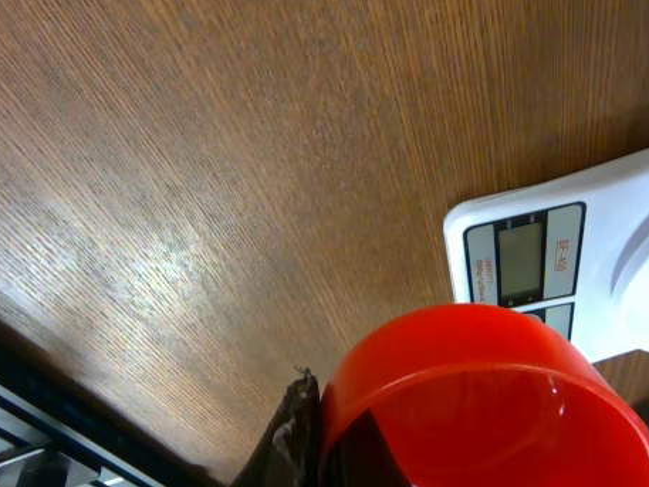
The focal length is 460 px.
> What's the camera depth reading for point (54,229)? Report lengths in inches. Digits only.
7.8
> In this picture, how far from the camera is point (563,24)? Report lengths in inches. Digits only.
6.9
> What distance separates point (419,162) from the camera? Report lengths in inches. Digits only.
8.1
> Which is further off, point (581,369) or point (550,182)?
point (550,182)
